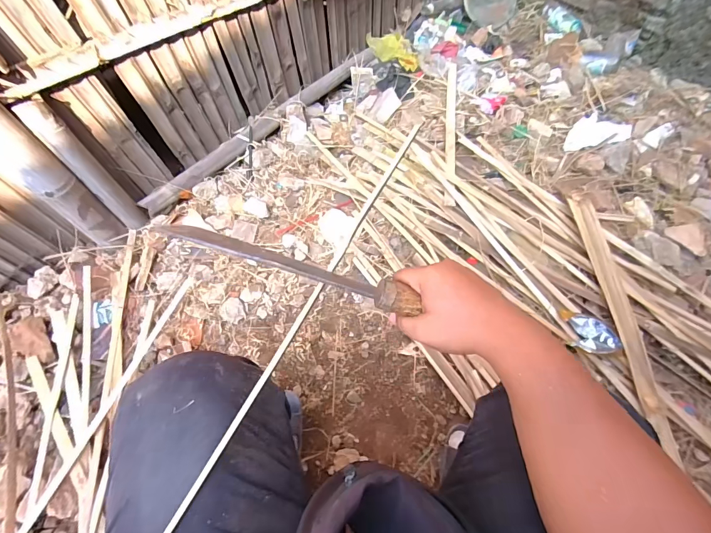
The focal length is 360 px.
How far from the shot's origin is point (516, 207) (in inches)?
34.17

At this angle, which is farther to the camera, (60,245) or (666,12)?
(666,12)

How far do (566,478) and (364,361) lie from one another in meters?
0.540

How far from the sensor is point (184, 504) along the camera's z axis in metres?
0.307

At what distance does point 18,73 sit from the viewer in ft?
1.984

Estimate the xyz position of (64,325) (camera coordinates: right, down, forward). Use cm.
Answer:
(-58.7, 11.9, 72.9)

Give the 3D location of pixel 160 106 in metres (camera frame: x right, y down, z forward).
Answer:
(-0.432, -0.355, 0.800)

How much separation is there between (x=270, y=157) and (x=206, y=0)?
35.4 centimetres

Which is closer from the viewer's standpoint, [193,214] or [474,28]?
[193,214]

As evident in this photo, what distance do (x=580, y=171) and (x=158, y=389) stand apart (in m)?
1.045

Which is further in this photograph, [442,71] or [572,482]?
[442,71]

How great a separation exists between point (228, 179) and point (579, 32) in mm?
1191

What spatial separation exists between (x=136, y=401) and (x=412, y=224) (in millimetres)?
662

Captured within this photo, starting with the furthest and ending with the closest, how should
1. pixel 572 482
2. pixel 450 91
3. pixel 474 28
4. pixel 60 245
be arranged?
1. pixel 474 28
2. pixel 450 91
3. pixel 60 245
4. pixel 572 482

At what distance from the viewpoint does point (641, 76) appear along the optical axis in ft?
3.603

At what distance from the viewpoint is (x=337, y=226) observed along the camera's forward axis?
0.894 meters

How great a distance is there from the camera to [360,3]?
3.475 ft

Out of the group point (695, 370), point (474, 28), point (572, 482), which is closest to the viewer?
point (572, 482)

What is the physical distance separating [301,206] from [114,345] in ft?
1.678

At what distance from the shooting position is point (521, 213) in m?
0.859

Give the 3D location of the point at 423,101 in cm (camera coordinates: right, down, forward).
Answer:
(20.4, -49.5, 108.3)

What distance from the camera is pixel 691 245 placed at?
2.662ft

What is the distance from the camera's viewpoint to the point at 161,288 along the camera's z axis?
0.792m
